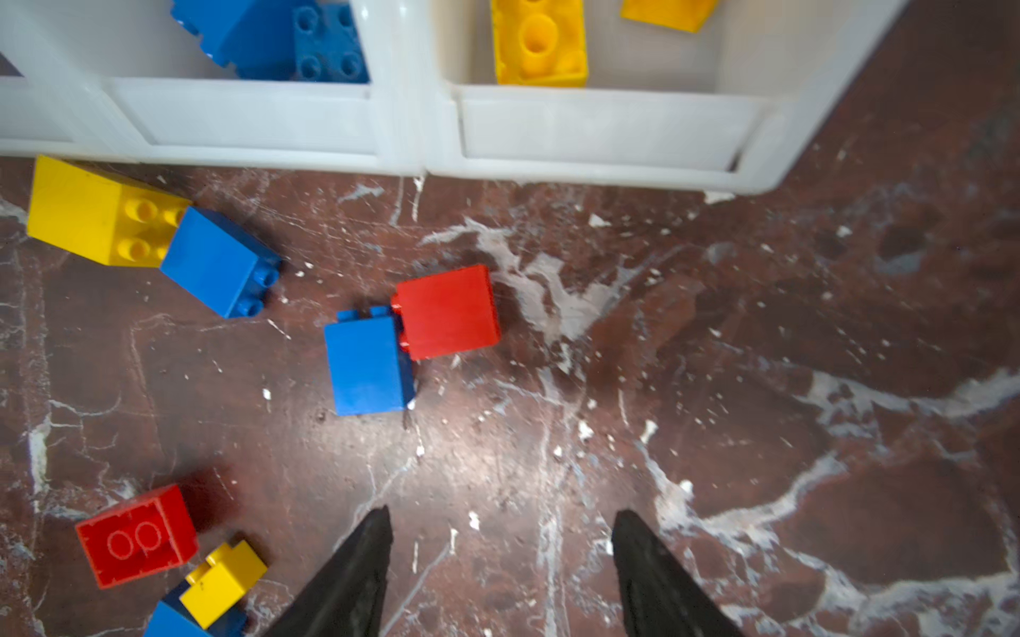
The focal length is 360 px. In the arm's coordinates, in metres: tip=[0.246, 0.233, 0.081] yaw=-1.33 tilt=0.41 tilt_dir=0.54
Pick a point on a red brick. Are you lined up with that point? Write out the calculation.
Red brick: at (447, 312)
Spot straight below the gripper: (514, 422)
Gap right in the picture: about -0.027 m
Gap up in the picture: about 0.049 m
Picture right, in the arm's axes = (cos(yaw), sin(yaw)) = (cos(-1.33), sin(-1.33)) = (0.238, -0.971)
Picture up, in the arm's axes = (-sin(yaw), cos(yaw)) = (0.971, 0.238)
Move = gap right * picture right + gap up * picture up = -0.027 * (0.238, -0.971) + 0.049 * (0.971, 0.238) = (0.041, 0.038) m
Goal = tip + move = (0.246, 0.233) + (0.041, 0.038) = (0.287, 0.271) m
Length of the move = sqrt(0.041^2 + 0.038^2) = 0.056 m
Lined up (within 0.02 m)? 0.056 >= 0.02, so no
